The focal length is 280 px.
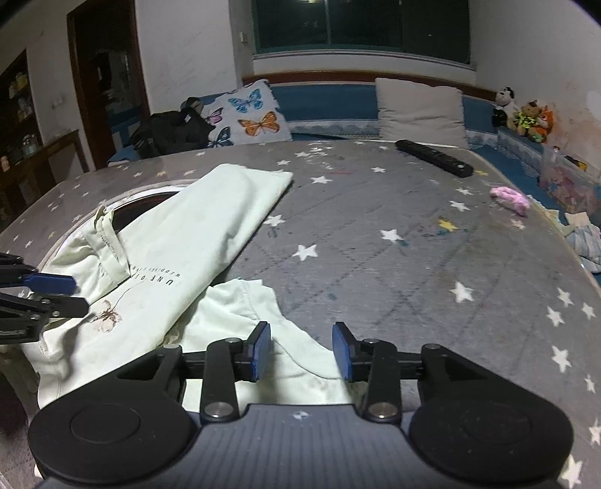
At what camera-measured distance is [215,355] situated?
8.4 centimetres

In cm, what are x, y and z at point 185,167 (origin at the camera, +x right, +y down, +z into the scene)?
(-22.1, -17.8, 48.3)

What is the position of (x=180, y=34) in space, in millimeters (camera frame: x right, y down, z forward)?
(-891, -1676, 1406)

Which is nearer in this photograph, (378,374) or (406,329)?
(378,374)

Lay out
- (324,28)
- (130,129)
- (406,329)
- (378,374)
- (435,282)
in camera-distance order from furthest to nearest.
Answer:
(130,129) → (324,28) → (435,282) → (406,329) → (378,374)

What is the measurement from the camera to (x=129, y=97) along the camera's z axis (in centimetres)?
293.0

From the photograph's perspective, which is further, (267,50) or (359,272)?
(267,50)

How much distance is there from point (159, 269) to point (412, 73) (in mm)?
2566

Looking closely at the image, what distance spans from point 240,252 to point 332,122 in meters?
1.671

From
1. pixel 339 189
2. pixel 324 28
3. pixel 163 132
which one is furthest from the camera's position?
pixel 324 28

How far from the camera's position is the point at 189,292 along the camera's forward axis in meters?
0.199

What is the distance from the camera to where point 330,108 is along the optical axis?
1.618m

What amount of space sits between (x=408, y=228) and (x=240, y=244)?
0.173 m

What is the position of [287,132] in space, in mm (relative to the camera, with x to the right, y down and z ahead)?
(-76, -754, 1530)

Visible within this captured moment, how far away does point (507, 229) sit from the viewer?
26.8cm

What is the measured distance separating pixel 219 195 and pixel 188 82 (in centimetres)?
199.6

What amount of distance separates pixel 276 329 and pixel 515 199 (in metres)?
0.348

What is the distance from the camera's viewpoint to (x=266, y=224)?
0.297 metres

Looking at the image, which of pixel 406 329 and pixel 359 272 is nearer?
pixel 406 329

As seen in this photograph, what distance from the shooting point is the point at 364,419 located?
0.054 m

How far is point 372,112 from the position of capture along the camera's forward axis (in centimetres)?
159.4

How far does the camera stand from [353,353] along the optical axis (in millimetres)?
94

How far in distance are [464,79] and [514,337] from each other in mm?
2740
